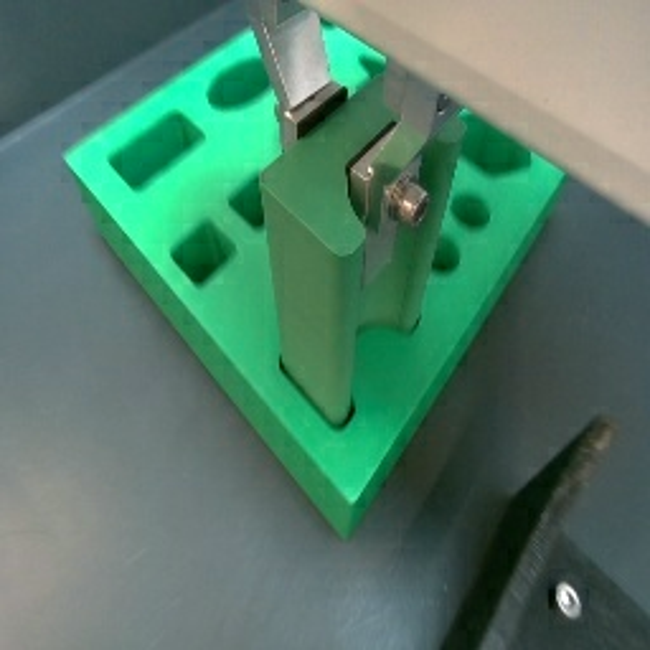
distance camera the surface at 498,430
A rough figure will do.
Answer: 9 in
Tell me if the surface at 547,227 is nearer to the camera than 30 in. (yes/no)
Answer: yes
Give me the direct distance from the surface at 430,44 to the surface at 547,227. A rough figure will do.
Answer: 10 in
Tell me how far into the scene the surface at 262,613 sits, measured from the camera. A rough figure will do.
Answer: 7 in
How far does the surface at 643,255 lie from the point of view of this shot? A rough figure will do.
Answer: 11 in
